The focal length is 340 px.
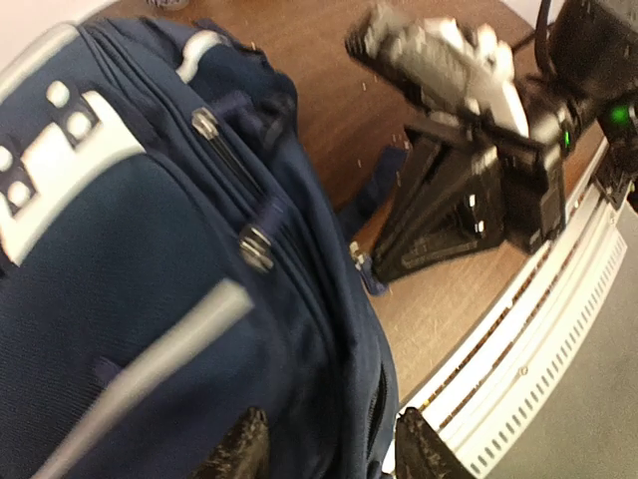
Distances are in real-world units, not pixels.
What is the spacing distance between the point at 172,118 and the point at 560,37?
0.761 feet

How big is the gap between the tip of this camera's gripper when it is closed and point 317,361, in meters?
0.081

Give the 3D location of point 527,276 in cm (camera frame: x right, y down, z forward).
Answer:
(22.6, 3.1, 33.1)

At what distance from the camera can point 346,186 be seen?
33.0 cm

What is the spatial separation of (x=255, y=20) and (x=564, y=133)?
1.354ft

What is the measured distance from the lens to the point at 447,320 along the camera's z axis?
0.308 meters

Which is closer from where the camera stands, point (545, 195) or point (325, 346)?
point (545, 195)

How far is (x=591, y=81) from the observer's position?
0.399 feet

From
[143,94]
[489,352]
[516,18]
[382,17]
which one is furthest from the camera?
[516,18]

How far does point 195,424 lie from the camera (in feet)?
0.491

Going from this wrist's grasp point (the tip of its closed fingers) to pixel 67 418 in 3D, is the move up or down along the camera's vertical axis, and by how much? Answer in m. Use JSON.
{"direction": "down", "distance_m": 0.039}

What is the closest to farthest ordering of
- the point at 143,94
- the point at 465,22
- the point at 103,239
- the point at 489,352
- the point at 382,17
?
1. the point at 382,17
2. the point at 103,239
3. the point at 143,94
4. the point at 489,352
5. the point at 465,22

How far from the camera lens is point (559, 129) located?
0.495 ft

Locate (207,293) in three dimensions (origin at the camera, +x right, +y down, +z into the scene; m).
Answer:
(-0.063, 0.023, 0.169)

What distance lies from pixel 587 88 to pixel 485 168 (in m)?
0.081

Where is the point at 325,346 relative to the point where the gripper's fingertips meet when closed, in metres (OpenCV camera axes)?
(-0.002, -0.001, 0.082)

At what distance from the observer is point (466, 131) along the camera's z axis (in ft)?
0.530

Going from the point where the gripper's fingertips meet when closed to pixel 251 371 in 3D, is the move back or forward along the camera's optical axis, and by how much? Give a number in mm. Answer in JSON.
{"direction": "forward", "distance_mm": 70}

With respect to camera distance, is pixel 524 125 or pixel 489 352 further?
pixel 489 352

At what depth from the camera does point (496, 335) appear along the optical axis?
31.0 cm

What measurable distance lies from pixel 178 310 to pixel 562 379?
0.392m

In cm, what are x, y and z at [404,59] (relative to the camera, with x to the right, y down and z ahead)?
(2.9, -7.2, 11.1)

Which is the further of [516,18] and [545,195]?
[516,18]

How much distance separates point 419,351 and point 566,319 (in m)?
0.198

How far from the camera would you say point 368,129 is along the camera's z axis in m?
0.352

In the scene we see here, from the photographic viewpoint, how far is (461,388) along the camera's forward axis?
0.956 feet

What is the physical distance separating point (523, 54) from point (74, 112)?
625mm
